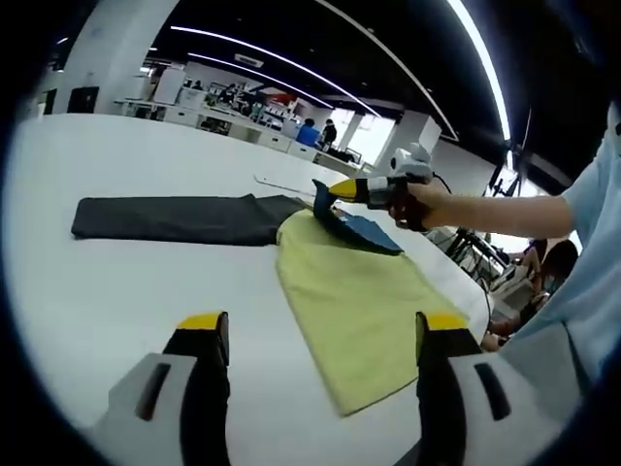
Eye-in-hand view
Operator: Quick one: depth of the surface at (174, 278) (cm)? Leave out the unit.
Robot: 15.5
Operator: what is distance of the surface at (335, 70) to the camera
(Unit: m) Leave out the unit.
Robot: 3.662
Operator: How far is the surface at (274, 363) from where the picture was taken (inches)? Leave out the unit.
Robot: 5.4
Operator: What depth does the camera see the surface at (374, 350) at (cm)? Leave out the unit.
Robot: 18.6
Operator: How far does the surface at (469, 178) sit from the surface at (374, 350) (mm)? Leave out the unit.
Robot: 5242
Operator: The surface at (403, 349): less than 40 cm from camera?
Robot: yes
